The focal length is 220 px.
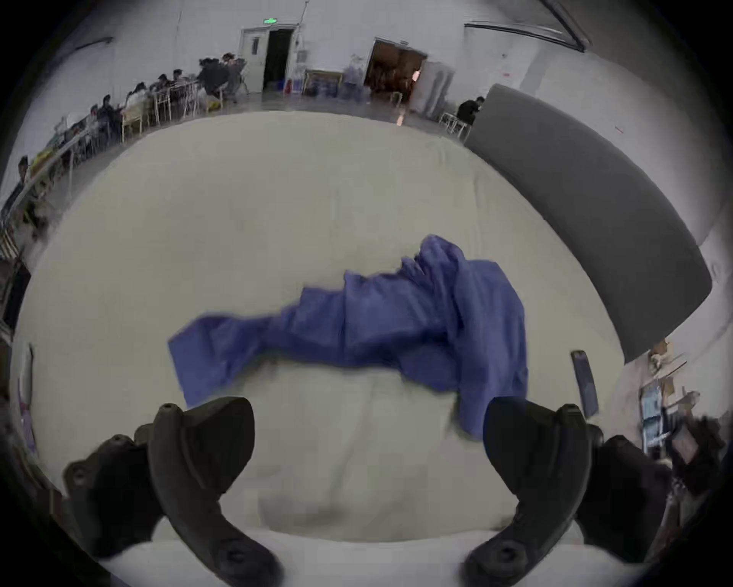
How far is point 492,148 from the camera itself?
0.898 metres

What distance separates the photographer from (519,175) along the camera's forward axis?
795mm

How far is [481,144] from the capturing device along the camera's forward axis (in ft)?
3.175

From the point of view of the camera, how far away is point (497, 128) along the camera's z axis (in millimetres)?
825

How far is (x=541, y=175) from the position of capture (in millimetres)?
677
